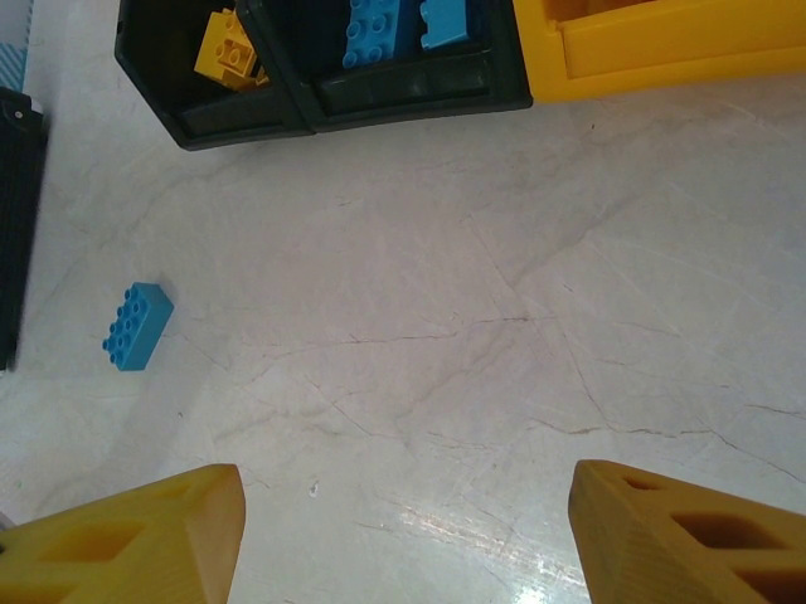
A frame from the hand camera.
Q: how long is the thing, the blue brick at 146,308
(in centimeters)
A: Approximately 7.0 centimetres.
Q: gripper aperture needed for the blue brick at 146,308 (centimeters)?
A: Approximately 3.5 centimetres.
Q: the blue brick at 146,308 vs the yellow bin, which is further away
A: The blue brick.
